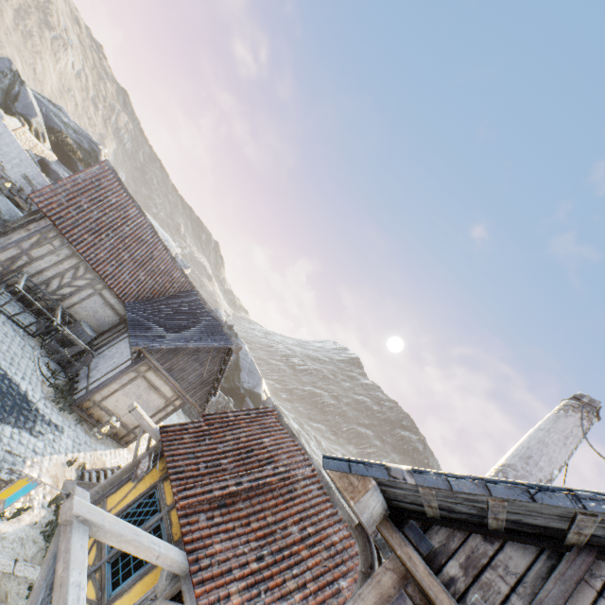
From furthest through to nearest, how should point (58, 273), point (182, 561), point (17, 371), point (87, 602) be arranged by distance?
point (58, 273) > point (17, 371) > point (87, 602) > point (182, 561)

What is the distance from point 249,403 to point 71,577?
2596cm

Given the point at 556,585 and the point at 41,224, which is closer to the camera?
the point at 556,585

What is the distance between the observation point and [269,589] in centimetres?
567

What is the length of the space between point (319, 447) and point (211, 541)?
6895 cm

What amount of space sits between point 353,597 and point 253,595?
167 inches

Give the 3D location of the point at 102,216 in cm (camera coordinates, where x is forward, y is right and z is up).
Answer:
(1376, -909, 389)

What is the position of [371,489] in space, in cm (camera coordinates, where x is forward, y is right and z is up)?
(230, 52, -142)

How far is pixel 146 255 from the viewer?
15.8 metres

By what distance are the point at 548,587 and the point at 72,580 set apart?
186 inches

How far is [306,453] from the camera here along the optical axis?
9000 millimetres

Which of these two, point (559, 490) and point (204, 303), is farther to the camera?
point (204, 303)

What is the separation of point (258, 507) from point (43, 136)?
3025 centimetres

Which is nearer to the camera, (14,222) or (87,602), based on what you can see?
(87,602)

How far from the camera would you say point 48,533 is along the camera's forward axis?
23.0 feet

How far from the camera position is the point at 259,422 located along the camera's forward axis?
388 inches

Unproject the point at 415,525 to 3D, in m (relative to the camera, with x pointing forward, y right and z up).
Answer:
(2.53, 0.95, -1.86)

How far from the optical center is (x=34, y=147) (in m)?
22.2

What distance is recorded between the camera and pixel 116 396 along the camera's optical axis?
38.0ft

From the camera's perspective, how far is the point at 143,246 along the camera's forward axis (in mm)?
15586

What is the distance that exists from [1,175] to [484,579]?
2266 centimetres

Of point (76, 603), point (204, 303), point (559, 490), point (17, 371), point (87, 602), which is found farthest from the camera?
point (204, 303)

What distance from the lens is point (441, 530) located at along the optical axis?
2475 mm
